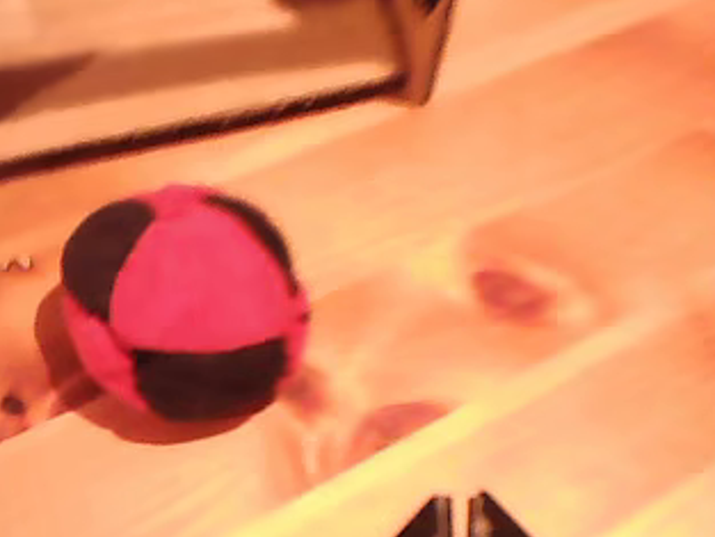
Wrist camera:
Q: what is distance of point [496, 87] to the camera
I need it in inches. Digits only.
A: 13.3
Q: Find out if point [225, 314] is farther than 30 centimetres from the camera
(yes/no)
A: No.
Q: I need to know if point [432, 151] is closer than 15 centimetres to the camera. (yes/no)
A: No.
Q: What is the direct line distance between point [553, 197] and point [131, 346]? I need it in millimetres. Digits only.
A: 143
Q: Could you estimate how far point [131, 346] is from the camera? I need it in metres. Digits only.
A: 0.235
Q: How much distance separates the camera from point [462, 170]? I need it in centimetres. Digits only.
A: 31.7
